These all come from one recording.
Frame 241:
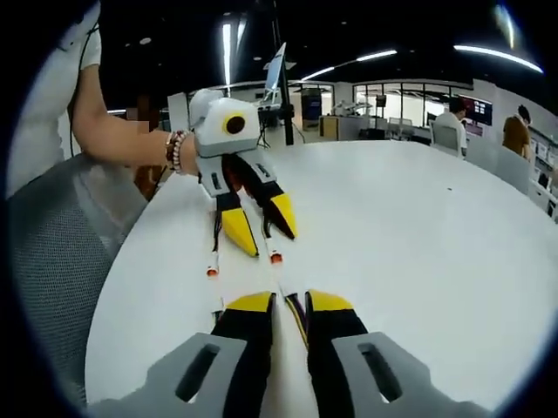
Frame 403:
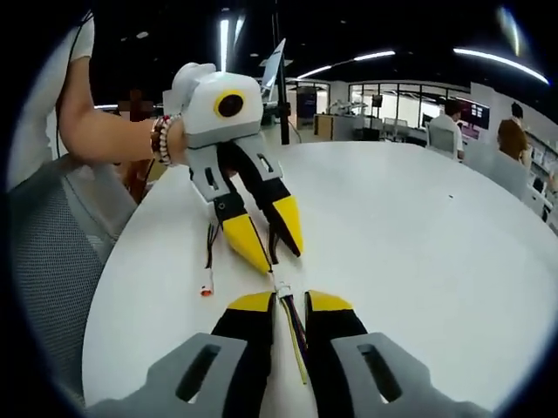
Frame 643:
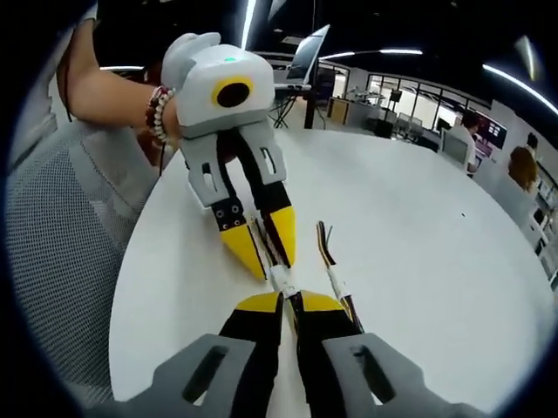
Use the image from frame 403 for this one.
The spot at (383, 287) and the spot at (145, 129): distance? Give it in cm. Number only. 31.9
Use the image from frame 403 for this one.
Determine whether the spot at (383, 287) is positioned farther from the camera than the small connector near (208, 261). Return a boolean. false
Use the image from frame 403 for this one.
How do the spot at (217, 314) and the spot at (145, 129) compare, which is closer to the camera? spot at (217, 314)
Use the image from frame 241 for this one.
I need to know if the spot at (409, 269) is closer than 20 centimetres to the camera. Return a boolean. true
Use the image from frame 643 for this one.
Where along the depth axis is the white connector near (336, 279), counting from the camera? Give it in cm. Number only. 15.4
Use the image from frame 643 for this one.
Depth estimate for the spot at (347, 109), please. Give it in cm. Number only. 432.2
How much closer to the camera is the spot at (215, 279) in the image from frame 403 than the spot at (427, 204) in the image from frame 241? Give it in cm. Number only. 8.5
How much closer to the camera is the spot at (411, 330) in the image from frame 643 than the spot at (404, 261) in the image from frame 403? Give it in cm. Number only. 4.1
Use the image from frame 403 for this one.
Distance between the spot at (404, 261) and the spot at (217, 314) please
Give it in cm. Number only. 17.9
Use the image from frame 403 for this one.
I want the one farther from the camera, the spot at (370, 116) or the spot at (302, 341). spot at (370, 116)
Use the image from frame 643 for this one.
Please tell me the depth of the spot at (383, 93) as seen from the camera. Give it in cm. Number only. 479.2
